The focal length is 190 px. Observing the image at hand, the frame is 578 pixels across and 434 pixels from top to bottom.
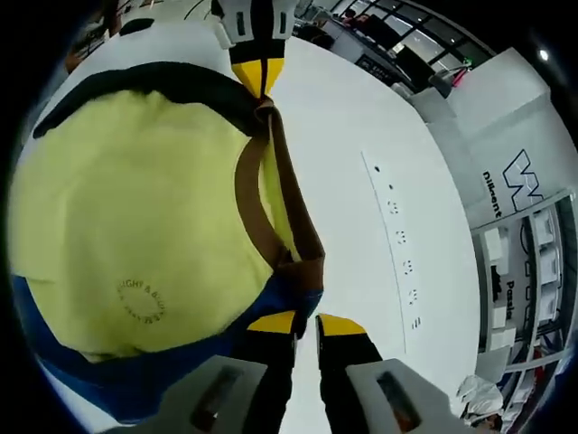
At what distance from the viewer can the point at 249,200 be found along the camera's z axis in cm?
13.9

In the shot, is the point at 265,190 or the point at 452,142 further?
the point at 452,142

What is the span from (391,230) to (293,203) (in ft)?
0.480

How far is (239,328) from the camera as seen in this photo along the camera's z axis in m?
0.105

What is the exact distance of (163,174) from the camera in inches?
4.19

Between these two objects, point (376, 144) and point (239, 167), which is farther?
point (376, 144)

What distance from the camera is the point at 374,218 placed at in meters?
0.208

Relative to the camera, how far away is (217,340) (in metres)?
0.095

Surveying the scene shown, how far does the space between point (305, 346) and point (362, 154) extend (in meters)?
0.238

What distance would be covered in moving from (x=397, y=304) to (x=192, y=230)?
219 millimetres

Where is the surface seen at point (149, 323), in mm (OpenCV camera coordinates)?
(-90, 59, 76)

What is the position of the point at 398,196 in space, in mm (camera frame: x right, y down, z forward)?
(147, -42, 254)

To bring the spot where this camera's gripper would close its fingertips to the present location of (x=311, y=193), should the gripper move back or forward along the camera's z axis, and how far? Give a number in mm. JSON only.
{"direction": "forward", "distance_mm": 46}

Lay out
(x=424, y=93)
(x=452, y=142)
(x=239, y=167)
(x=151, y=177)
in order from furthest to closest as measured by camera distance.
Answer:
(x=424, y=93) > (x=452, y=142) > (x=239, y=167) > (x=151, y=177)

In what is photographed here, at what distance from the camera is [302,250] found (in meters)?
0.131

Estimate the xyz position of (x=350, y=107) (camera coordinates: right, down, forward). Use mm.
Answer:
(90, -208, 281)

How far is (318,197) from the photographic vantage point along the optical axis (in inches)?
6.95

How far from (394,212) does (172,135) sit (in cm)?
26.3

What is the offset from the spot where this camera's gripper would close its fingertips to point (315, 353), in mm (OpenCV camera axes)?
(2, 48, 1)

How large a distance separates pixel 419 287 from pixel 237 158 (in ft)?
0.893

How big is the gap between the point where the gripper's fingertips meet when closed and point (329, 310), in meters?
0.028

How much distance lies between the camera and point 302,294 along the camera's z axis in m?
0.118

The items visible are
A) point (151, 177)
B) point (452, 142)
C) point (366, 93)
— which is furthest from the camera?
point (452, 142)

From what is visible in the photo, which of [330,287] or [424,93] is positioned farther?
[424,93]

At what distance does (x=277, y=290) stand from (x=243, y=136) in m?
0.132

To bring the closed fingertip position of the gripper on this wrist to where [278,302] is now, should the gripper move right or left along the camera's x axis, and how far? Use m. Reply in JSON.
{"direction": "left", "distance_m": 0.026}

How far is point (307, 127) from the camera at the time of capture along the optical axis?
0.668ft
